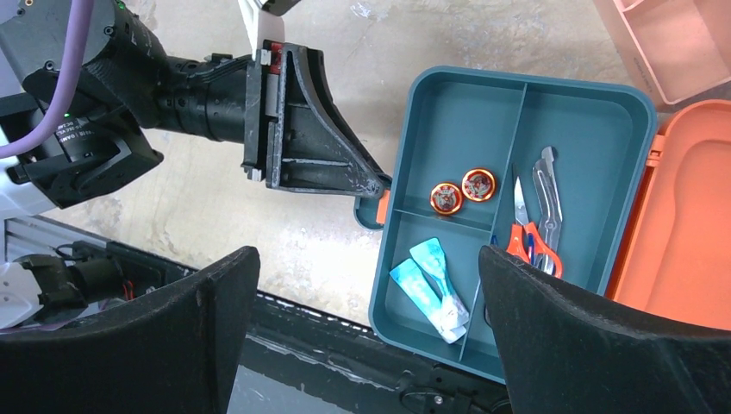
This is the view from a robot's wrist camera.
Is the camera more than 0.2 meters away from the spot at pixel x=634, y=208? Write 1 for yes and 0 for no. 1
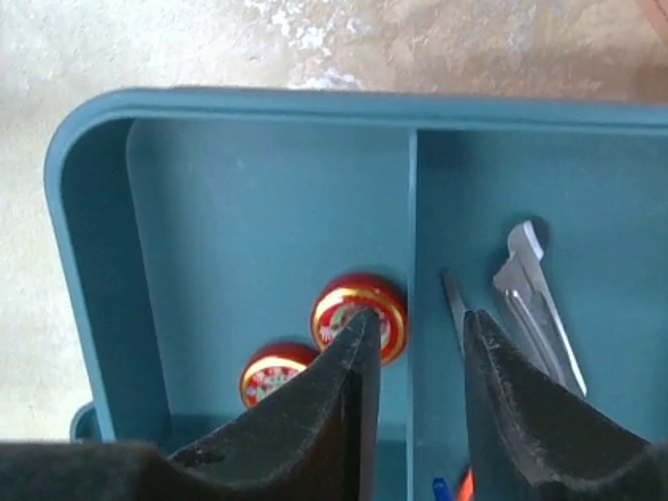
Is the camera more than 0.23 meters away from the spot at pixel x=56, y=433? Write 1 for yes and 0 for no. 1
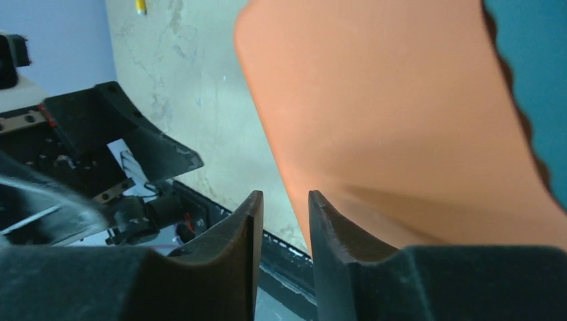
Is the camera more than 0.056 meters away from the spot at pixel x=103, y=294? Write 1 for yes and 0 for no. 0
